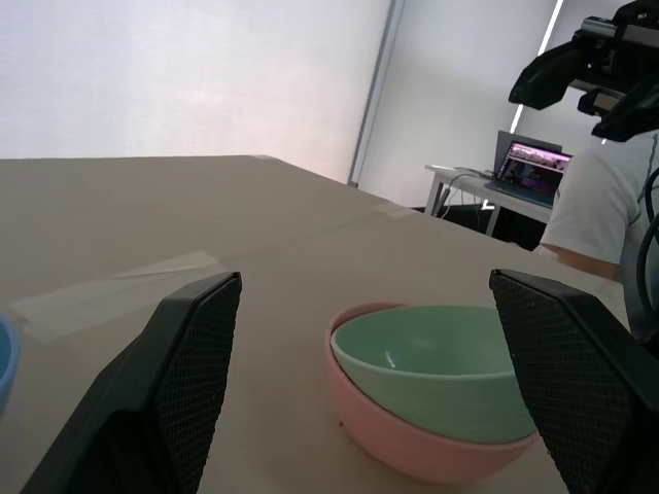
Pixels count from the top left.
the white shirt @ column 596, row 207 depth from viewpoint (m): 0.93
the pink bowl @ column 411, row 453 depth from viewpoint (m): 0.20
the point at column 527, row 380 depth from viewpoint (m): 0.08
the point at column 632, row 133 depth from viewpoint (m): 0.22
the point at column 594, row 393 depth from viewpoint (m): 0.06
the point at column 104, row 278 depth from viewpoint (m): 0.36
